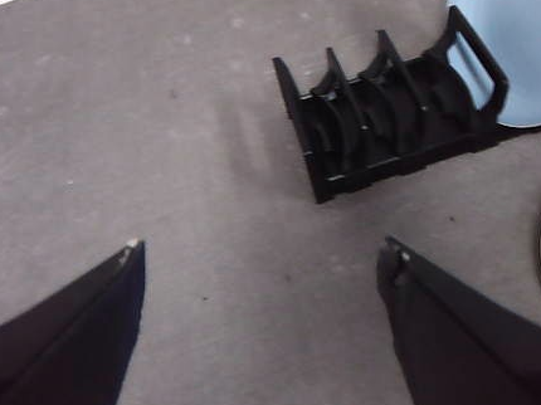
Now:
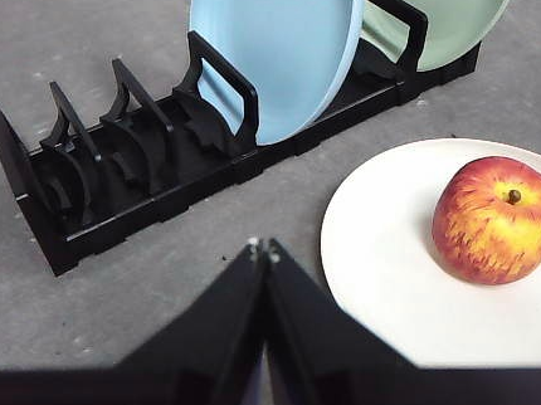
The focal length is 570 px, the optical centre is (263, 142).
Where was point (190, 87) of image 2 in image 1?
[440, 53]
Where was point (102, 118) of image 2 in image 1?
[360, 74]
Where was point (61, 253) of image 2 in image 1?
[323, 188]
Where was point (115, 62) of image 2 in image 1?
[380, 31]
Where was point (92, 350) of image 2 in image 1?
[344, 268]
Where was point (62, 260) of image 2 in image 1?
[322, 193]
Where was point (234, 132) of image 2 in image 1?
[478, 107]
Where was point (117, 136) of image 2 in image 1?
[371, 92]
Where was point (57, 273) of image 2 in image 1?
[318, 202]
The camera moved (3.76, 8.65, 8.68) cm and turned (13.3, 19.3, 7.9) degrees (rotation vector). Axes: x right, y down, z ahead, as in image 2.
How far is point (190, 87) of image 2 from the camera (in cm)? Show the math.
Match in image 1: (440, 53)
Lens distortion: small
Corrected for the turn = (440, 53) rotated by (-13.3, -19.3, -7.9) degrees = (237, 179)
Parallax in y = 179 − 87 = 92 px
Pixels from centre = 179 − 142 = 37 px
Depth = (focal length × move down − pixels from centre × move ahead) ÷ parallax = (570 × 8.65 − 37 × 8.68) ÷ 92 = (4930.5 − 321.16) ÷ 92 = 4609.34 ÷ 92 = 50.1 cm
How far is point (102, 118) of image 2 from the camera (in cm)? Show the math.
Match in image 1: (360, 74)
Lens distortion: small
Corrected for the turn = (360, 74) rotated by (-13.3, -19.3, -7.9) degrees = (165, 208)
Parallax in y = 208 − 118 = 90 px
Pixels from centre = 208 − 142 = 66 px
Depth = (focal length × move down − pixels from centre × move ahead) ÷ parallax = (570 × 8.65 − 66 × 8.68) ÷ 90 = (4930.5 − 572.88) ÷ 90 = 4357.62 ÷ 90 = 48.4 cm
